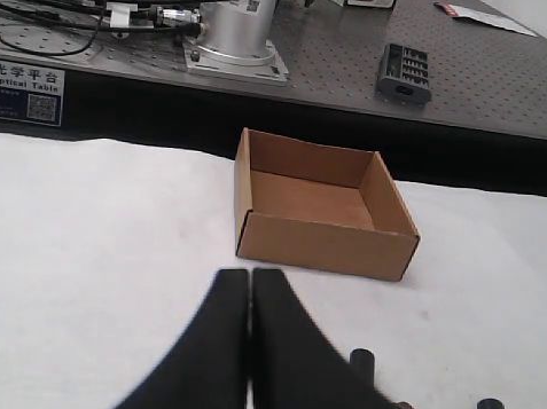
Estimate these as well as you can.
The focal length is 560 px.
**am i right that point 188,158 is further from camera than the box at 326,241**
Yes

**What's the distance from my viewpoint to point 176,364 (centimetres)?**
Around 8.2 centimetres

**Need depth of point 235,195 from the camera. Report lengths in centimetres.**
Around 55.1 centimetres

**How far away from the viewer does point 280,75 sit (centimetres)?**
Around 70.1 centimetres

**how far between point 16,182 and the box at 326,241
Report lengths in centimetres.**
Around 27.8 centimetres

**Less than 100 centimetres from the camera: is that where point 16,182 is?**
Yes

